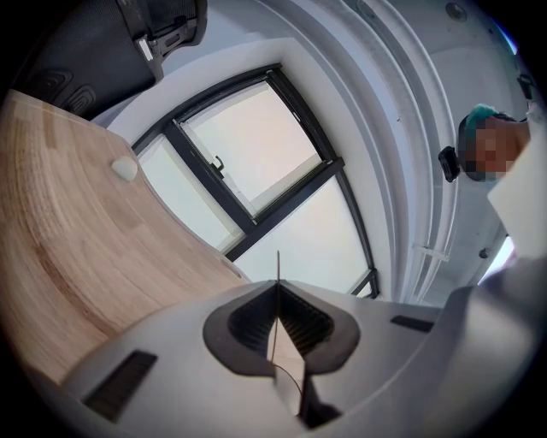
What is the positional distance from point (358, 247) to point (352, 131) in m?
1.219

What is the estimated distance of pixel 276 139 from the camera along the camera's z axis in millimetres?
783

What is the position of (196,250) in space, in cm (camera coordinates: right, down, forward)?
(-23.5, 9.7, 34.9)

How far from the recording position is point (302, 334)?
0.225ft

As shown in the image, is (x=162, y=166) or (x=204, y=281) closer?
(x=204, y=281)

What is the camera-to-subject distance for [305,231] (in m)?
1.019

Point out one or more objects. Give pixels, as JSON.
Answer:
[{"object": "spoon", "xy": [277, 267]}]

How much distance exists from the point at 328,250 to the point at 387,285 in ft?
4.507

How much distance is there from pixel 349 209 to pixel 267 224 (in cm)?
85.0

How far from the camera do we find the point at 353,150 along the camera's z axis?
75.6cm

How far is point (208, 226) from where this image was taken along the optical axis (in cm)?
75.1

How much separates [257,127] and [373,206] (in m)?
1.078

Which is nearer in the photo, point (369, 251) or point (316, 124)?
point (316, 124)

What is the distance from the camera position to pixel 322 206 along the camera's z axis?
3.357 feet

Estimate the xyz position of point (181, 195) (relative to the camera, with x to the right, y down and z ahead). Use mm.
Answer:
(-541, -133, 655)

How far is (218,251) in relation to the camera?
48.8 centimetres

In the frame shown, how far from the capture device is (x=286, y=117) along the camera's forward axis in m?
0.765

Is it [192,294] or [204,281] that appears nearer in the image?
[192,294]
